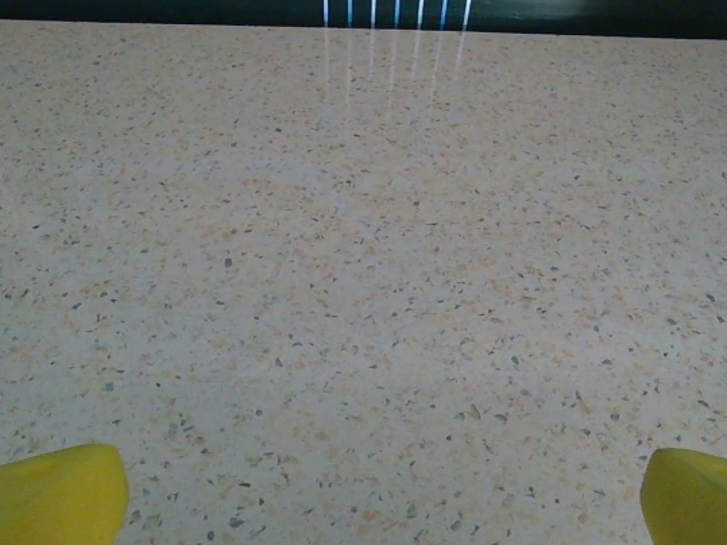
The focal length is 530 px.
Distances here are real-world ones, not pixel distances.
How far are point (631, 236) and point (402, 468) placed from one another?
0.16m

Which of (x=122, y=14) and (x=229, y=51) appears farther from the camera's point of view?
(x=122, y=14)

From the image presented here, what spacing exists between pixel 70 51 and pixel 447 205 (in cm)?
28.5

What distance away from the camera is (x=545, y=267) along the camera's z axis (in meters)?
0.23

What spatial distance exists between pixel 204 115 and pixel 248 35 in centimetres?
11.1

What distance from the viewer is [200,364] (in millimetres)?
195

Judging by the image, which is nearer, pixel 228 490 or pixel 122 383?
pixel 228 490

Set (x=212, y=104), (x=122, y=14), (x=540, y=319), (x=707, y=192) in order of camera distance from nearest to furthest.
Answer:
(x=540, y=319) → (x=707, y=192) → (x=212, y=104) → (x=122, y=14)

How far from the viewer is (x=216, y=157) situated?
283 mm

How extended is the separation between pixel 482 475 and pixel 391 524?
3.4 cm

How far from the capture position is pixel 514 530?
157 millimetres

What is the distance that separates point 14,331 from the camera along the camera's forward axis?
203 mm

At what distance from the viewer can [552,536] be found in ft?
0.51

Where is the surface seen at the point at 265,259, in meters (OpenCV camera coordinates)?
(-0.043, -0.006, 0.232)

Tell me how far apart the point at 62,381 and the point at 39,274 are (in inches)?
2.32

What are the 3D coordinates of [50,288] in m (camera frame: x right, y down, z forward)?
(-0.129, 0.006, 0.218)

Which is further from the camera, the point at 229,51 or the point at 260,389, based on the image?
the point at 229,51

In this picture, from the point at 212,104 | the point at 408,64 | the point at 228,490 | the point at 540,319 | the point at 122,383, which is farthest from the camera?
the point at 408,64

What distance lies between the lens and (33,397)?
184mm

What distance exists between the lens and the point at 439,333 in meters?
0.21

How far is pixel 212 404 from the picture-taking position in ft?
0.60

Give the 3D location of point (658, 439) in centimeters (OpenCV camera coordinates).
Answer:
(10.3, 5.8, 17.9)

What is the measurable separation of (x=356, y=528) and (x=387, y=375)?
55 mm
